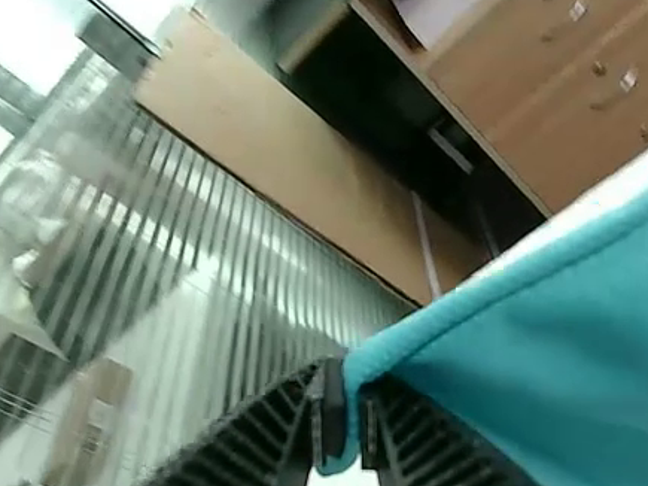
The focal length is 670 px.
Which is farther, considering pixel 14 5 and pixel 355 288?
pixel 355 288

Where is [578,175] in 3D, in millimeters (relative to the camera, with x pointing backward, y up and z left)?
(-1422, 147, -549)

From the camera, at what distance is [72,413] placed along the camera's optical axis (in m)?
1.01

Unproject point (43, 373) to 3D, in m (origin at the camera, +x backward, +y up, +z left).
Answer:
(-1.024, -0.192, 0.409)

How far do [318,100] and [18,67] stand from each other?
35.00 inches

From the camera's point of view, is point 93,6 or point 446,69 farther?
point 93,6

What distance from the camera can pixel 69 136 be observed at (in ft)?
4.38

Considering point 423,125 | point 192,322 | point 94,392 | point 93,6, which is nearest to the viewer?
point 94,392

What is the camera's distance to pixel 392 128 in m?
2.10

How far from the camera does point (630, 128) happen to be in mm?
1365

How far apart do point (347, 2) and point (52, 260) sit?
726mm

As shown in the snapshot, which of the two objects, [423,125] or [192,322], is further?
[423,125]

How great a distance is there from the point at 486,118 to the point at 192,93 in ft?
2.20

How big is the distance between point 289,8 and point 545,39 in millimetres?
1177

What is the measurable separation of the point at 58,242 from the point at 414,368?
44.97 inches

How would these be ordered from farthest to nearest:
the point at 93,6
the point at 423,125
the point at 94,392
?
1. the point at 423,125
2. the point at 93,6
3. the point at 94,392

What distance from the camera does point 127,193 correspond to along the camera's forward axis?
53.07 inches

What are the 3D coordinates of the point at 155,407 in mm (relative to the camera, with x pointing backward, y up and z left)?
(-1120, -270, 274)

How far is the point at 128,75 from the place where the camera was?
1570 millimetres

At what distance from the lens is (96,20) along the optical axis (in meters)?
1.60

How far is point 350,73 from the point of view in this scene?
201.4 centimetres

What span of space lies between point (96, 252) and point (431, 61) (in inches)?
27.90

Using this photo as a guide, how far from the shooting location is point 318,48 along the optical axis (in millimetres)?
1978
